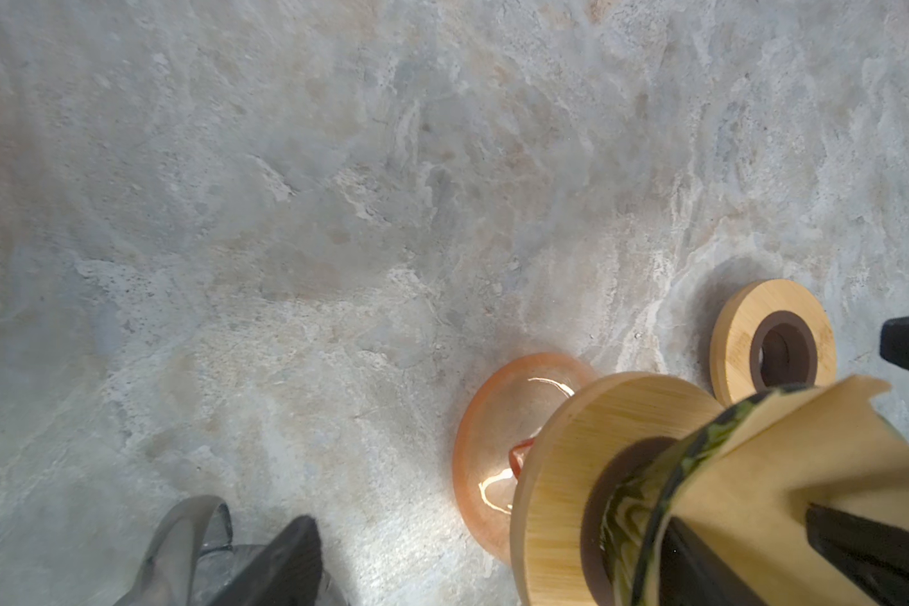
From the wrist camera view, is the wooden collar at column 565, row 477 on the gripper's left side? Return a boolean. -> False
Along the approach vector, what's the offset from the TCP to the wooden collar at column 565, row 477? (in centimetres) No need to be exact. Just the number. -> 4
